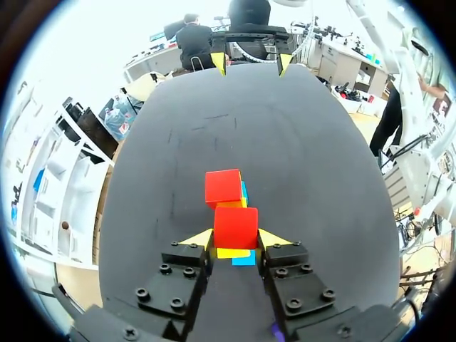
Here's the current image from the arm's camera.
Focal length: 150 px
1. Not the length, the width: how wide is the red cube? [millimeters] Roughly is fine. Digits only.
30
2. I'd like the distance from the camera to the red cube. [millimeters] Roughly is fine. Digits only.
95
